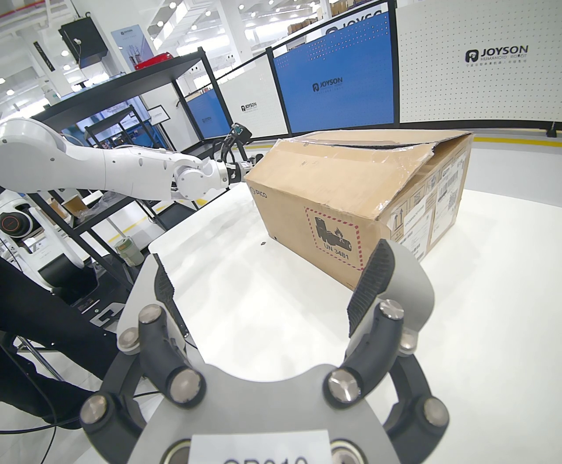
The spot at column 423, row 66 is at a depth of 158.8cm.
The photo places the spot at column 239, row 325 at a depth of 37.4cm.
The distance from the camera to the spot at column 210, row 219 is 71.5cm.
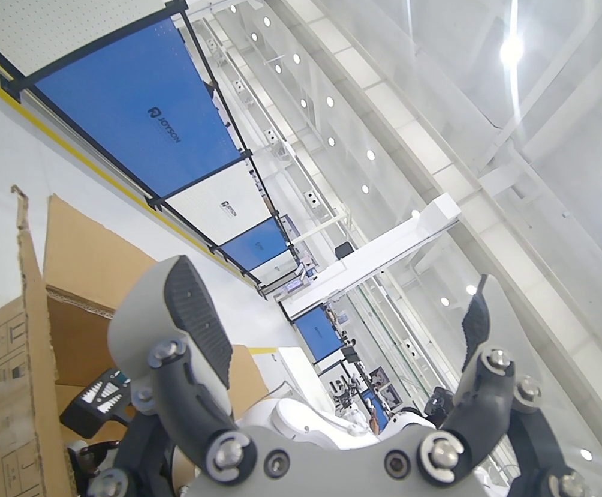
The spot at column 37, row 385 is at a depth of 22.8cm.
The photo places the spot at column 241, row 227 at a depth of 437.4cm.
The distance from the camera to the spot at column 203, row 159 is 301.4cm.
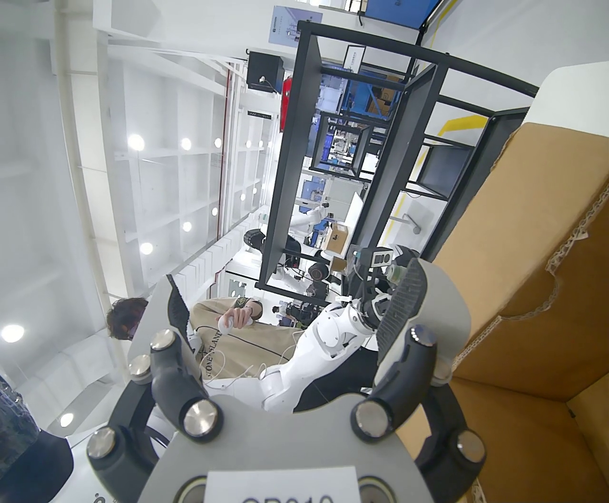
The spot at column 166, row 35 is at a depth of 303.1cm.
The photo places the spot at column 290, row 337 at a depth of 93.5cm.
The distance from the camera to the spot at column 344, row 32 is 50.4cm.
